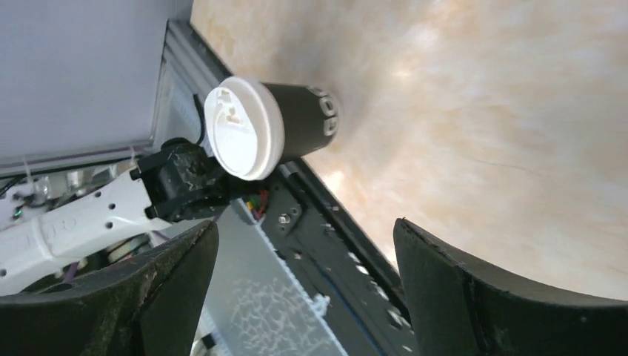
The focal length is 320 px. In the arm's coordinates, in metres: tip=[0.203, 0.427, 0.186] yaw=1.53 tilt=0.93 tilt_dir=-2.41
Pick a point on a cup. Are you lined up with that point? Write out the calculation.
Cup: pixel (271, 122)
Spot straight below the gripper: (444, 168)
Offset right in the image ≈ -0.101 m
Offset up in the image ≈ 0.038 m
Image right, in the arm's axes = (cos(yaw), sin(yaw)) = (cos(1.53), sin(1.53)) = (0.041, 0.999)
Image up, in the arm's axes = (-sin(yaw), cos(yaw)) = (-0.999, 0.041)
Move = offset right × image right + offset up × image up = -0.101 × (0.041, 0.999) + 0.038 × (-0.999, 0.041) = (-0.042, -0.099) m
Goal = tip + move = (0.203, 0.427) + (-0.042, -0.099) = (0.161, 0.328) m
Distance to move = √((-0.042)² + (-0.099)²) = 0.108 m
Lined up (within 0.02 m)? 0.108 ≥ 0.02, so no
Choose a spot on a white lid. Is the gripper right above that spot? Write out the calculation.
White lid: pixel (243, 114)
Spot straight below the gripper: (444, 168)
Offset right in the image ≈ -0.116 m
Offset up in the image ≈ 0.043 m
Image right, in the arm's axes = (cos(yaw), sin(yaw)) = (cos(1.53), sin(1.53)) = (0.041, 0.999)
Image up, in the arm's axes = (-sin(yaw), cos(yaw)) = (-0.999, 0.041)
Move = offset right × image right + offset up × image up = -0.116 × (0.041, 0.999) + 0.043 × (-0.999, 0.041) = (-0.048, -0.114) m
Goal = tip + move = (0.203, 0.427) + (-0.048, -0.114) = (0.155, 0.313) m
Distance to move = √((-0.048)² + (-0.114)²) = 0.124 m
Lined up (within 0.02 m)? 0.124 ≥ 0.02, so no
